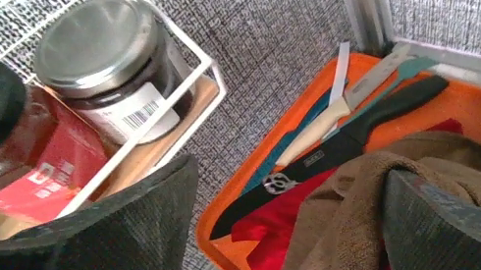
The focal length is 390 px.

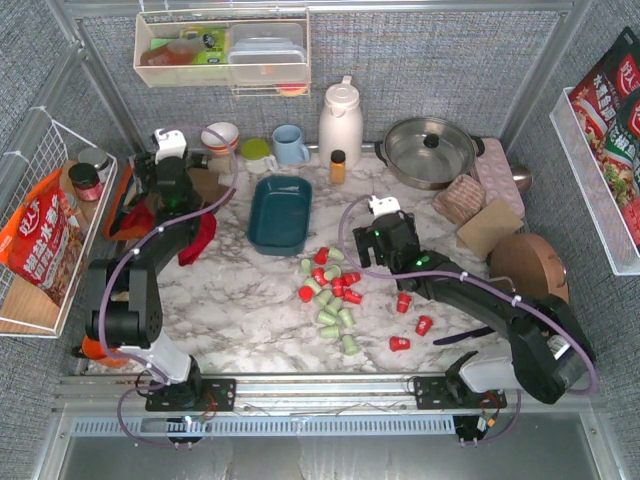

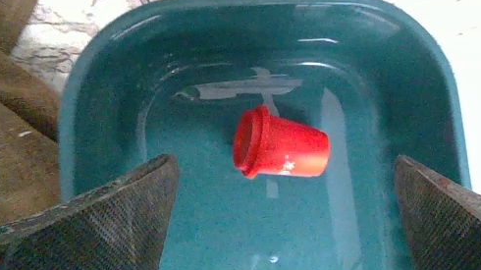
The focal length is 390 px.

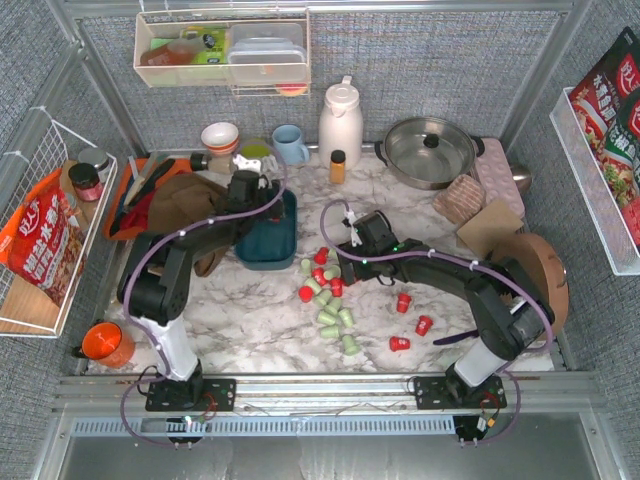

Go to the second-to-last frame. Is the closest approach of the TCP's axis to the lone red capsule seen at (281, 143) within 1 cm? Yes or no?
No
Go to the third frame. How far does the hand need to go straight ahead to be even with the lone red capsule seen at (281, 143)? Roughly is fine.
3 cm
